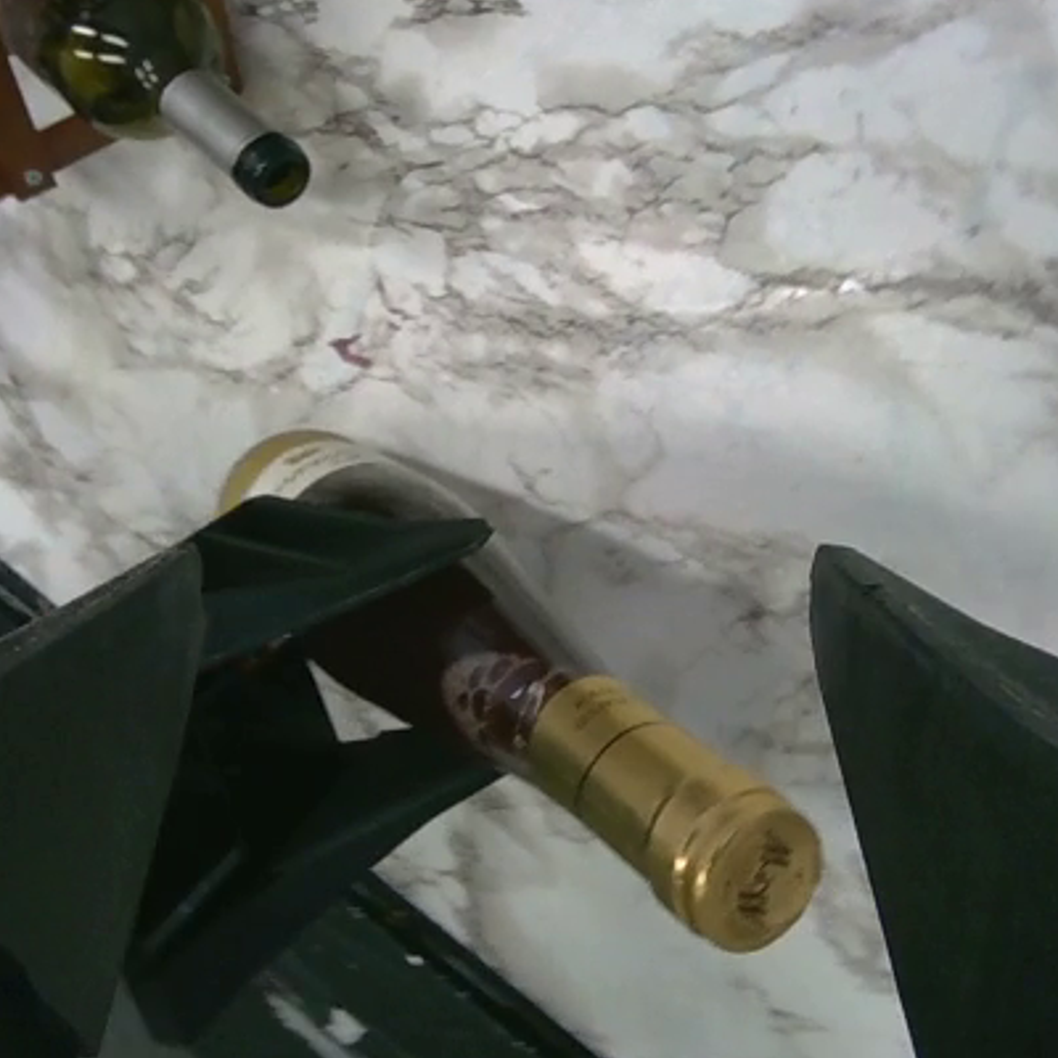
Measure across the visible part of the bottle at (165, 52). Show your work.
Physical span ≈ 6.8 cm
Edge pixels: (98, 124), (205, 11)
Apparent span = sqrt((205 - 98)^2 + (124 - 11)^2) = 156 px
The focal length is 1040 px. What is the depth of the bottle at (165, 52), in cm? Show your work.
Depth = focal length * physical span / apparent span = 1040 * 6.8 / 156 = 45.3 cm
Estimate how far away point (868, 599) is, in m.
0.120
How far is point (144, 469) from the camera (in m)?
0.559
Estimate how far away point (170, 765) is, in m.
0.135
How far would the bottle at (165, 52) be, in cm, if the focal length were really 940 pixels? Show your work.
Depth = focal length * physical span / apparent span = 940 * 6.8 / 156 = 41.0 cm
